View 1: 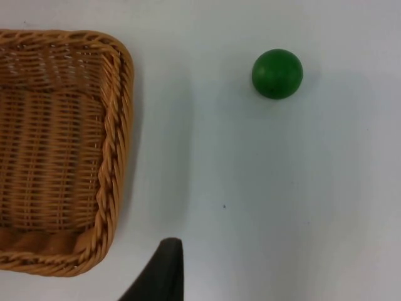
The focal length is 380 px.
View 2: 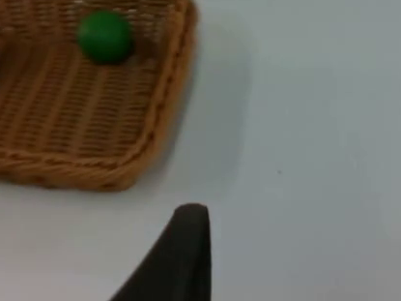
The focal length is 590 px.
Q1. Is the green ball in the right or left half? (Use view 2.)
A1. left

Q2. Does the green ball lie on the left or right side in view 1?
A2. right

